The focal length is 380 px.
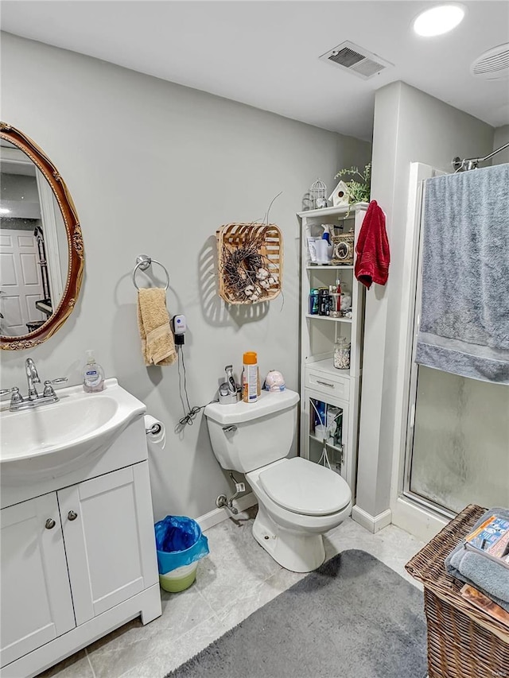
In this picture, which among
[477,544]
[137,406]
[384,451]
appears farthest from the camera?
[384,451]

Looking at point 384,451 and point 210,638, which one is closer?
point 210,638

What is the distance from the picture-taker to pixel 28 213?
1.43m

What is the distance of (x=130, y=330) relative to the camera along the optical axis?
5.60ft

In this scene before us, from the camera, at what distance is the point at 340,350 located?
7.17ft

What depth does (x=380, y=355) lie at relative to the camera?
1.93 m

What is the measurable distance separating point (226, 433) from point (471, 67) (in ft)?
6.41

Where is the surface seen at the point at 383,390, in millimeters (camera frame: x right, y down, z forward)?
(674, 270, 1960)

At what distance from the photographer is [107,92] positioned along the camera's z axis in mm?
1534

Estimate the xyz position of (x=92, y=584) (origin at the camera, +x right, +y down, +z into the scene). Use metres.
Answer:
(-0.59, 0.90, 1.38)

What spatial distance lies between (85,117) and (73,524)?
1545mm

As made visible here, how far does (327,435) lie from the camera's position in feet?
7.66

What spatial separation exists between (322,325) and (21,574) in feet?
6.25

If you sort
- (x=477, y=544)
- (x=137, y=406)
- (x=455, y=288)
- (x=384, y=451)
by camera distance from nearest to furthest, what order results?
1. (x=477, y=544)
2. (x=137, y=406)
3. (x=455, y=288)
4. (x=384, y=451)

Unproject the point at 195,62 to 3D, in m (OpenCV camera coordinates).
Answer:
(-0.24, -1.12, 1.52)

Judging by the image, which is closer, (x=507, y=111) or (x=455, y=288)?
(x=455, y=288)

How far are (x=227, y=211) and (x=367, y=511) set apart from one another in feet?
5.94

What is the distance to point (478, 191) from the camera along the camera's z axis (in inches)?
63.3

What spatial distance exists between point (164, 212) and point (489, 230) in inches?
56.2

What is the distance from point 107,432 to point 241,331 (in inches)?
40.2

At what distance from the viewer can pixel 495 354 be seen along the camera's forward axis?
162 cm

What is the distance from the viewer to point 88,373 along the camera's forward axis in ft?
5.17
